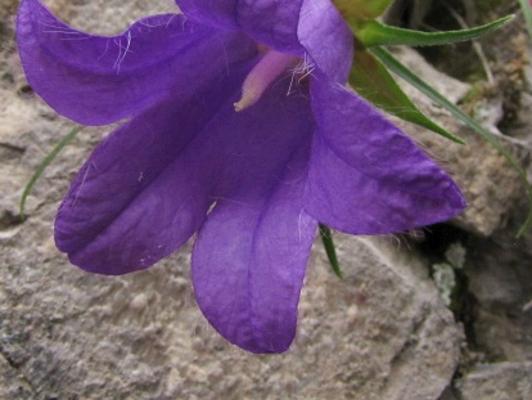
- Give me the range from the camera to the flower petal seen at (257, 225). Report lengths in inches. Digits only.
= 4.7
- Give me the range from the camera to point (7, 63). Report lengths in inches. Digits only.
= 5.7
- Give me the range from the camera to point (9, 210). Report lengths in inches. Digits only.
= 5.4
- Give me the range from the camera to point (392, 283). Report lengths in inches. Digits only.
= 5.8
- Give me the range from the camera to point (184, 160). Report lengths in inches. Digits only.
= 4.9
